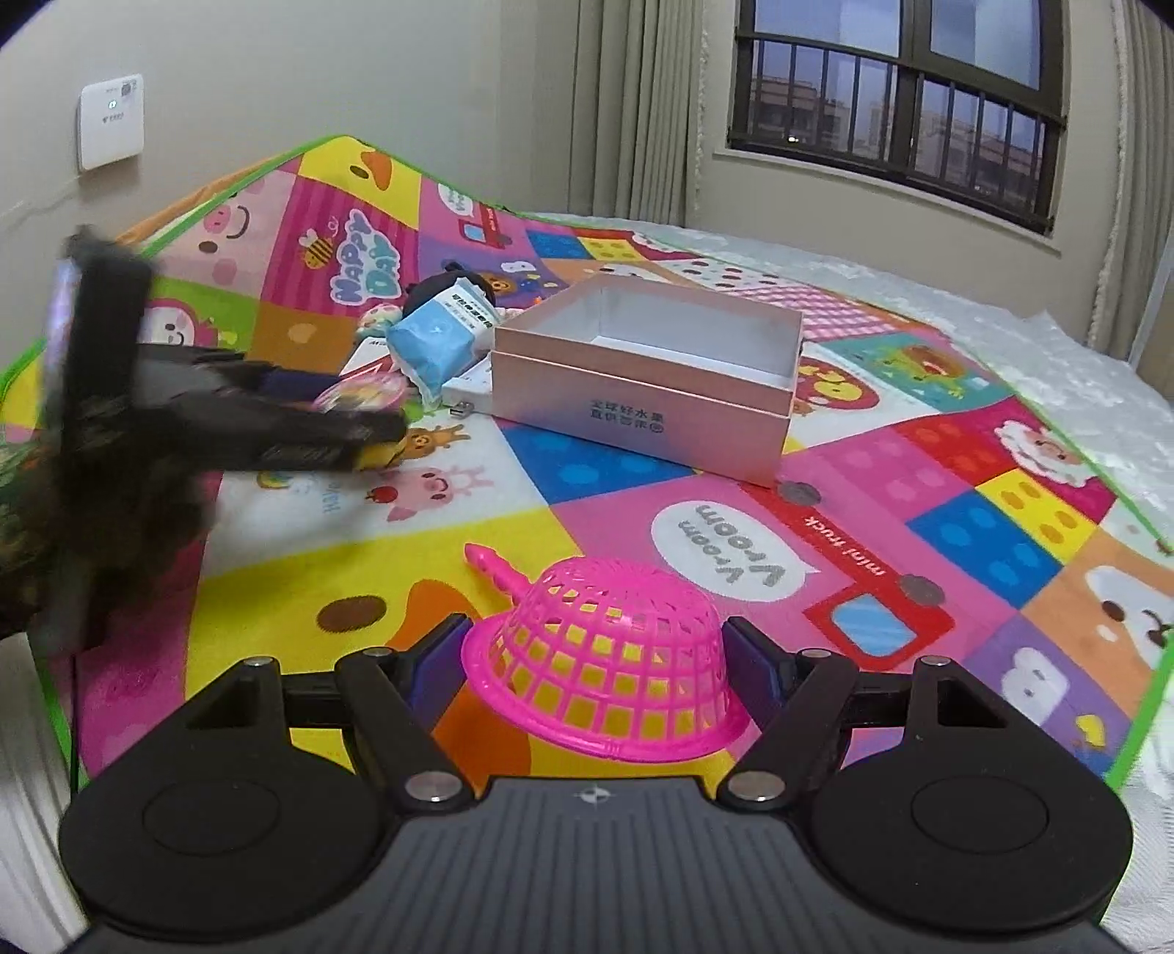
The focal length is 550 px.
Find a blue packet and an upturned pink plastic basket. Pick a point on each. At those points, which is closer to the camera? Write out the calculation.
Blue packet: pixel (434, 344), depth ≈ 39.6 cm
Upturned pink plastic basket: pixel (599, 660), depth ≈ 11.8 cm
Compare the depths: 11.8 < 39.6
Closer: upturned pink plastic basket
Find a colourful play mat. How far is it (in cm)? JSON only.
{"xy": [954, 514], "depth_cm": 30.9}
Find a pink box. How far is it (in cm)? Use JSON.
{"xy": [646, 366], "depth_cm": 31.3}
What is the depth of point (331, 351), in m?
0.474
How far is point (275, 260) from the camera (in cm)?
48.2
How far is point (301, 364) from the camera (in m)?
0.448
